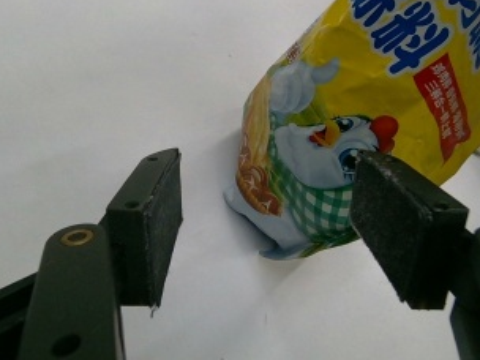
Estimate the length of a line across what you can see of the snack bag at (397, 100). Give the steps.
True span ≈ 8.3 cm
Edges: (318, 19), (460, 165)
Span in the image = √((460 - 318)² + (165 - 19)²) = 204 px
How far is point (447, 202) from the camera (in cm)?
7.3
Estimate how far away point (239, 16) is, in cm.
28.2
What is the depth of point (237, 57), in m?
0.258
